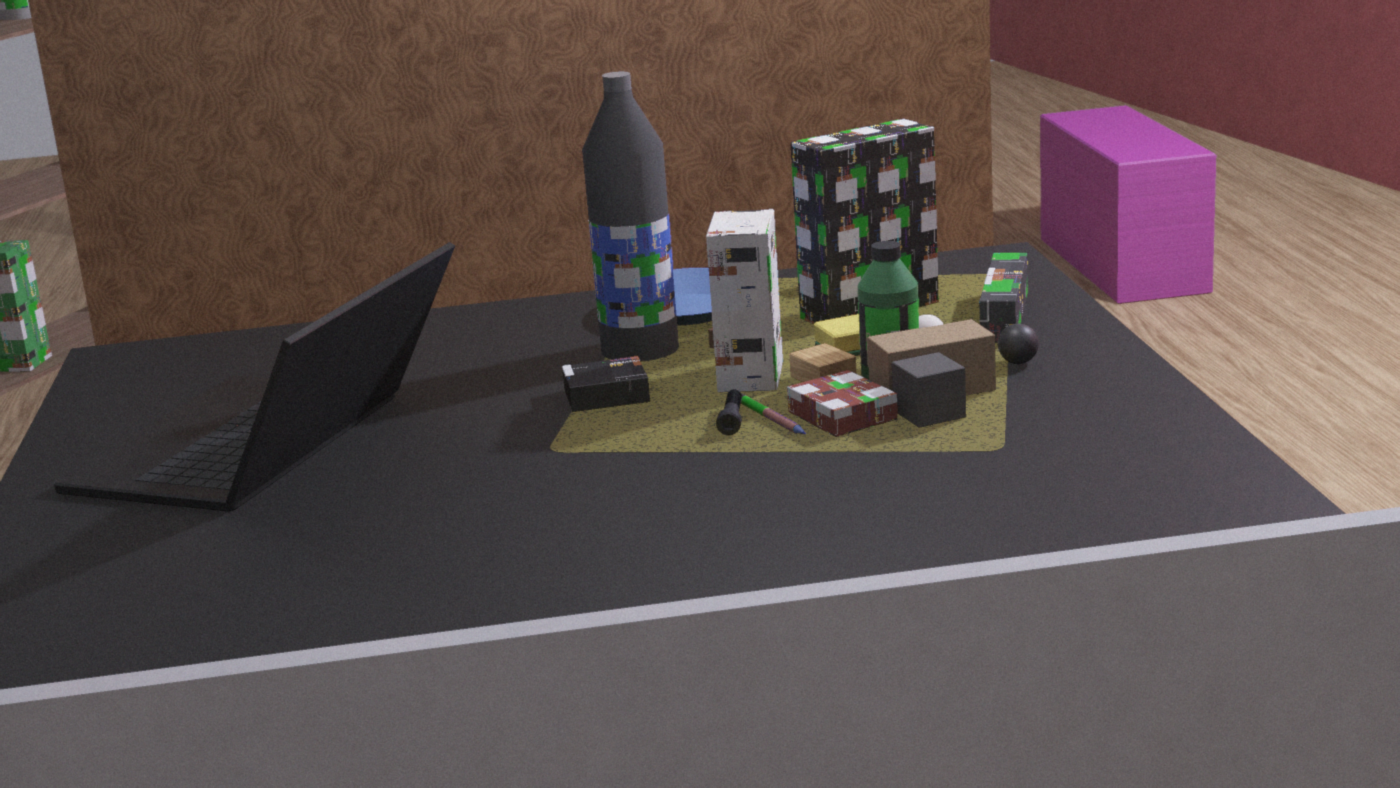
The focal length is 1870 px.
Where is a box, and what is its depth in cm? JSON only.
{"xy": [862, 210], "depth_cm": 209.8}
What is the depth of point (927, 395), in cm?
182.0
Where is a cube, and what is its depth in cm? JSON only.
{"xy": [929, 389], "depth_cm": 181.9}
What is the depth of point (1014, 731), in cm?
124.6
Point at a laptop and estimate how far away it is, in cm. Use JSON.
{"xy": [293, 410], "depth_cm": 175.8}
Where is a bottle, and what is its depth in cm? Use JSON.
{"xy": [885, 298], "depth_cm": 191.9}
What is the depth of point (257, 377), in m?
2.08
